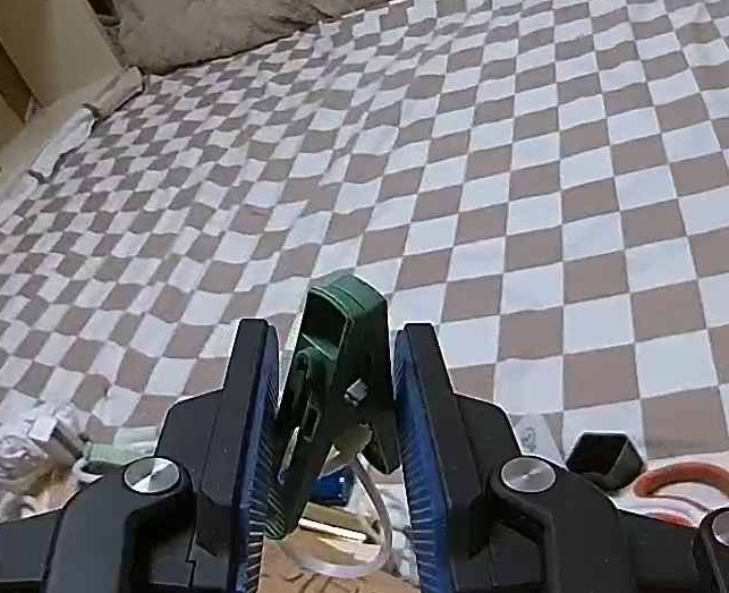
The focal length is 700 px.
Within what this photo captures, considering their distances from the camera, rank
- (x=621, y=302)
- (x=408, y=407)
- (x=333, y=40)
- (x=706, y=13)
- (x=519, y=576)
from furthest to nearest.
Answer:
(x=333, y=40) > (x=706, y=13) > (x=621, y=302) > (x=408, y=407) > (x=519, y=576)

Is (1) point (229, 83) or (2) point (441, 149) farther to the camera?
(1) point (229, 83)

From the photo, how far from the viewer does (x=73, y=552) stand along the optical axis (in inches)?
2.66

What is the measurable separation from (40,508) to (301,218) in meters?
0.323

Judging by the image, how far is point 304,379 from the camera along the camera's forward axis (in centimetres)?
10.8

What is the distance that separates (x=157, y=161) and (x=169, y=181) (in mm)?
70

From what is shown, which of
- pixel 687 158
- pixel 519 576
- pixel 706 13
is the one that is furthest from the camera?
pixel 706 13

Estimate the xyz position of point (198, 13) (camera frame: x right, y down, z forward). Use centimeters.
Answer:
(-25.9, -43.5, 100.4)

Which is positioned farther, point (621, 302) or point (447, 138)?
point (447, 138)

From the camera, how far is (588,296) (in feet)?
1.278

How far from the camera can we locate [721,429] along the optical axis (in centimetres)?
28.9

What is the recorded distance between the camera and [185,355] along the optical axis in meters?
0.529

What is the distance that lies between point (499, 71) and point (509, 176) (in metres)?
0.174

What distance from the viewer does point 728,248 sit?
362mm

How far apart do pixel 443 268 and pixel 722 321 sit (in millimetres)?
195

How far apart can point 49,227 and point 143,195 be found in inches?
5.69

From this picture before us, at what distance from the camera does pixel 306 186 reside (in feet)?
2.110

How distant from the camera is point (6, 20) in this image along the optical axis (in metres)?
1.110

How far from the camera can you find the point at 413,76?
70.3cm

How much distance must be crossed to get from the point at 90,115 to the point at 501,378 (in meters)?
0.844

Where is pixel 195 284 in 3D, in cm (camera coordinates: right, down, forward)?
(-14.6, -0.9, 59.7)

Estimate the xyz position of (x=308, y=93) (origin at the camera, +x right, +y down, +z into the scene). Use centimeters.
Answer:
(-6.6, -24.0, 80.8)

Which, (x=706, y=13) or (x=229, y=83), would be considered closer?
(x=706, y=13)
